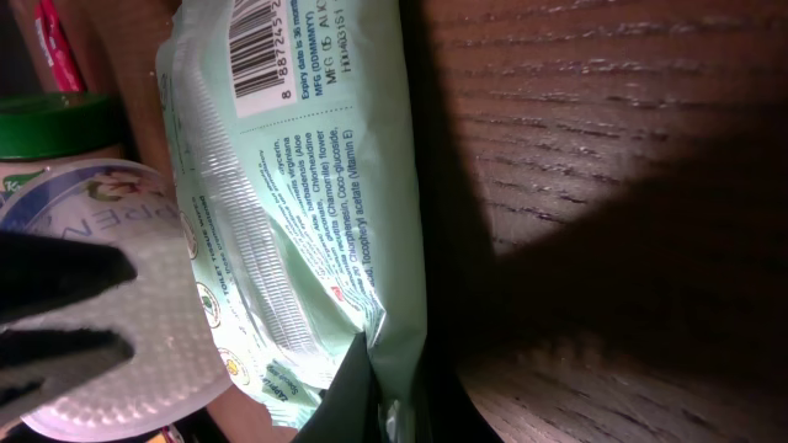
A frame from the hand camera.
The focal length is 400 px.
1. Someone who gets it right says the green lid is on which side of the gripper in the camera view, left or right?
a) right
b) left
b
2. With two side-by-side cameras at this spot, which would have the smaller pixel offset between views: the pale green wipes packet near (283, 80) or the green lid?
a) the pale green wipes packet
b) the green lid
b
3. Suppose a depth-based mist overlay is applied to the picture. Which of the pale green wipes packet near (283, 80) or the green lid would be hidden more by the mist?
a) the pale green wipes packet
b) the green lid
b
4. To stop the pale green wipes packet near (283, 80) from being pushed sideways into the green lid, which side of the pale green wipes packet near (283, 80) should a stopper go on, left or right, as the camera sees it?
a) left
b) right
a
